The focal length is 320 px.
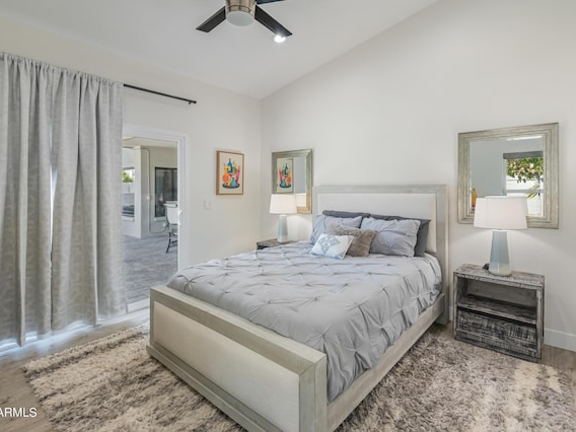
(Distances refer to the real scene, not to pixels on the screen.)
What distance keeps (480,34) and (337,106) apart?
159 centimetres

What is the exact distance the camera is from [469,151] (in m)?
3.06

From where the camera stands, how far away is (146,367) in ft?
7.69

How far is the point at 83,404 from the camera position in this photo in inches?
76.8

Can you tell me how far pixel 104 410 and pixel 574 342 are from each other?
137 inches

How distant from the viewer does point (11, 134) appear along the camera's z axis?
2573 mm

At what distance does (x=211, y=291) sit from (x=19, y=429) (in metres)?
1.22

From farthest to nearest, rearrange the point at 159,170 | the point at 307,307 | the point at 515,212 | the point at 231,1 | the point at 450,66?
the point at 159,170, the point at 450,66, the point at 515,212, the point at 231,1, the point at 307,307

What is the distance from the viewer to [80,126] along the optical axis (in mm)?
2908

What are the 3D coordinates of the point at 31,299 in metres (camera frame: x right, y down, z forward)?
(-2.16, 0.71, 2.73)

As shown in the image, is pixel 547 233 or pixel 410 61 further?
pixel 410 61

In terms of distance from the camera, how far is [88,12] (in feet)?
8.73

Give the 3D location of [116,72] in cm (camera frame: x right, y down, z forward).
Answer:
(-170, -142, 318)

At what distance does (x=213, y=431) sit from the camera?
1728 mm

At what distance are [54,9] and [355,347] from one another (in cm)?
333

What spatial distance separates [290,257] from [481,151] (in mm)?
2034

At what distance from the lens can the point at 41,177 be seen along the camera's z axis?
266 centimetres

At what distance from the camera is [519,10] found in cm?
279

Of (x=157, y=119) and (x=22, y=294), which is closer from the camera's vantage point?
(x=22, y=294)

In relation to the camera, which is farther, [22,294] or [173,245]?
[173,245]

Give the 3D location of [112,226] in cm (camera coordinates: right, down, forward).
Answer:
(-169, 10, 309)

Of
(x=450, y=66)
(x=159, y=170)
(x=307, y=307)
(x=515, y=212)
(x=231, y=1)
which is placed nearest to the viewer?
(x=307, y=307)

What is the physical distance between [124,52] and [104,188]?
1.37 metres
